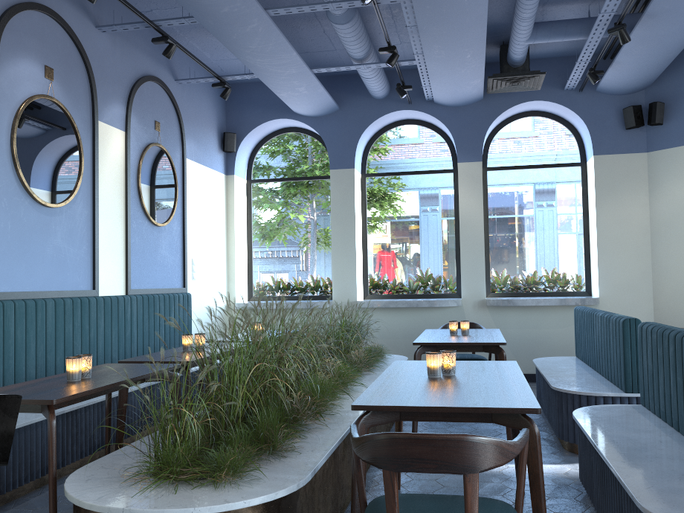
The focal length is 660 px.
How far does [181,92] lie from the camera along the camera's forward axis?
7.41 m

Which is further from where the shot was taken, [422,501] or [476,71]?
[476,71]

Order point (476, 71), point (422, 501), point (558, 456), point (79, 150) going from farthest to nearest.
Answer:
point (476, 71) > point (79, 150) > point (558, 456) > point (422, 501)

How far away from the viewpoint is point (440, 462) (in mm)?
1855

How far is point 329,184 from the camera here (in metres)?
8.95

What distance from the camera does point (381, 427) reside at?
4.84 meters

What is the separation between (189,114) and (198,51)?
28.1 inches

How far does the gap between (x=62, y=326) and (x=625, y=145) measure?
21.0 ft

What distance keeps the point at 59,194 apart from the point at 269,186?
4176mm

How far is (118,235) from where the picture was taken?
19.8 ft

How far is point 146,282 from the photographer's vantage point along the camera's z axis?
21.4ft

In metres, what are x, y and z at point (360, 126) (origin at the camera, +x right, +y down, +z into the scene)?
(0.24, -1.66, 8.40)

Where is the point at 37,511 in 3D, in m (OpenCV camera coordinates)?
(-1.67, 1.40, 3.62)

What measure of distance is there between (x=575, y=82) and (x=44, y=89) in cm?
564

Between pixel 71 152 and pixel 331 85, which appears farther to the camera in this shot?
pixel 331 85

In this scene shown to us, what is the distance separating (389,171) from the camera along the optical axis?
8.80 meters

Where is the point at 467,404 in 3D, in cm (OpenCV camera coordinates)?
(47, 56, 249)

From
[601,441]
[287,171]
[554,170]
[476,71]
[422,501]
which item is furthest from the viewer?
[287,171]

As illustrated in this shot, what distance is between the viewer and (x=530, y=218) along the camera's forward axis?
332 inches

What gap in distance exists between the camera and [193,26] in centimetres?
679

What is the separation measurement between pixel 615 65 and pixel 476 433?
418cm

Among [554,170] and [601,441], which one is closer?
[601,441]

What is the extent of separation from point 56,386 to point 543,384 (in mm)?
3937
